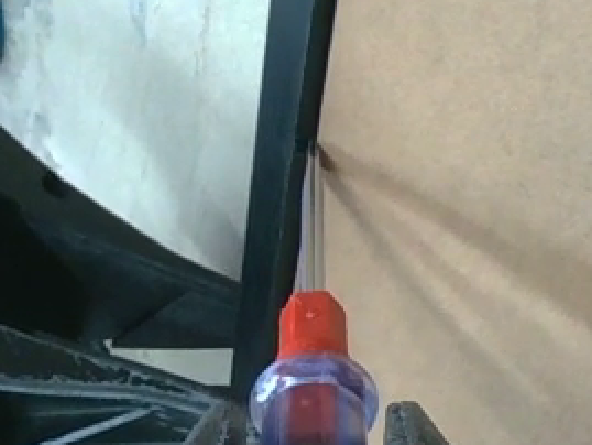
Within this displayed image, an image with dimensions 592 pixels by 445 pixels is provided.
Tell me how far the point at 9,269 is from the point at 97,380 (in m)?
0.055

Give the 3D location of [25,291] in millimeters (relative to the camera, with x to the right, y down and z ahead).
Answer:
(-80, 21, 287)

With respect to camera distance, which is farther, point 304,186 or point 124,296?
point 124,296

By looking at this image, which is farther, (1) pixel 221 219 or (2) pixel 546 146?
(1) pixel 221 219

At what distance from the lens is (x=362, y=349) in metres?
0.225

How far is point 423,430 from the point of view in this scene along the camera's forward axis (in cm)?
12.3

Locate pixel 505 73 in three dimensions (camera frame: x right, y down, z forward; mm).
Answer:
(36, -25, 167)

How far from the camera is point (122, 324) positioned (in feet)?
0.968

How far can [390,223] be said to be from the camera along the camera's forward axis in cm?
20.5

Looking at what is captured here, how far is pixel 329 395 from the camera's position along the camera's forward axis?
0.140 meters

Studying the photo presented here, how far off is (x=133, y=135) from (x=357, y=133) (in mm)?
187

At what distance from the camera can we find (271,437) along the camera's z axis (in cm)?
13.6

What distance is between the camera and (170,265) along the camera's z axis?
0.901 ft

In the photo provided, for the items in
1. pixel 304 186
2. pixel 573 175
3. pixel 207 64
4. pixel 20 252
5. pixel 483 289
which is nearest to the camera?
pixel 573 175

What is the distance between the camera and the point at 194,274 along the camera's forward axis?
27.7 centimetres

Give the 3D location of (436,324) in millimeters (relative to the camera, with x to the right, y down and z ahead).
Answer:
(29, 21, 198)

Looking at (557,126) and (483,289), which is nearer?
(557,126)

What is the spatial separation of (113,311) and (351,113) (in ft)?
0.380

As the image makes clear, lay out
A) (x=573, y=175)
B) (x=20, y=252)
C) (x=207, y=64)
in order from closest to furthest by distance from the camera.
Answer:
(x=573, y=175), (x=20, y=252), (x=207, y=64)

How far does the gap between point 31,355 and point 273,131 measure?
0.083 meters

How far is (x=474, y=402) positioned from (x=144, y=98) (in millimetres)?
210

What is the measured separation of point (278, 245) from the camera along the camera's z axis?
0.241 metres

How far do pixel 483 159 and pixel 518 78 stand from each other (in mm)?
18
